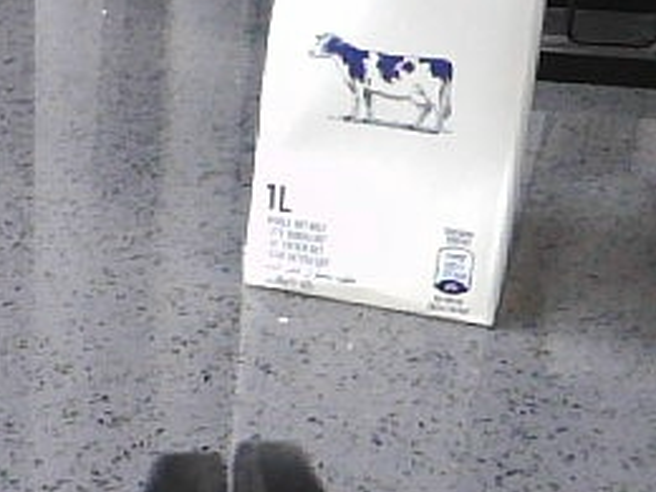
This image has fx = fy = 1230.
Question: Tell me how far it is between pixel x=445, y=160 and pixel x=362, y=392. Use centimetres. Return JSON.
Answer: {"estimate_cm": 6.8}

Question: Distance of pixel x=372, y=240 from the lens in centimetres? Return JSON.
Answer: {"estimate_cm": 35.7}

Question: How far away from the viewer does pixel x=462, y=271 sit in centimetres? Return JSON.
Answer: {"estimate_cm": 35.7}

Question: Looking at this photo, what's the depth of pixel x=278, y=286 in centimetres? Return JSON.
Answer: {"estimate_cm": 36.9}

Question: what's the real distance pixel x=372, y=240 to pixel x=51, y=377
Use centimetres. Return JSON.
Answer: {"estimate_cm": 9.9}

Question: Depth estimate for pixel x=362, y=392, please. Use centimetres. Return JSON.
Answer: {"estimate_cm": 32.8}

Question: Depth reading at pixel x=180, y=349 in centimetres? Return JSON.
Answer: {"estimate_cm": 33.7}

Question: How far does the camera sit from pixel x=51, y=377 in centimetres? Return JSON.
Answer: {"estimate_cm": 31.9}

